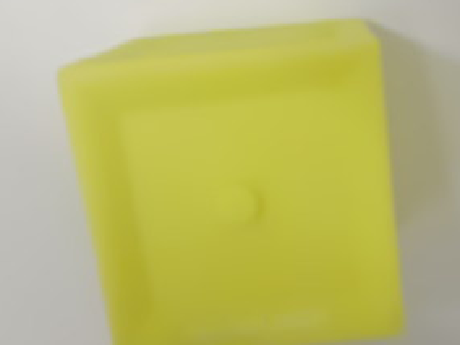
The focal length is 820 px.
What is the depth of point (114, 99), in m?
0.14
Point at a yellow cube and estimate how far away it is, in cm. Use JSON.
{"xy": [232, 149], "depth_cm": 14.3}
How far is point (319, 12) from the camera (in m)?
0.19
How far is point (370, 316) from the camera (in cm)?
15.1
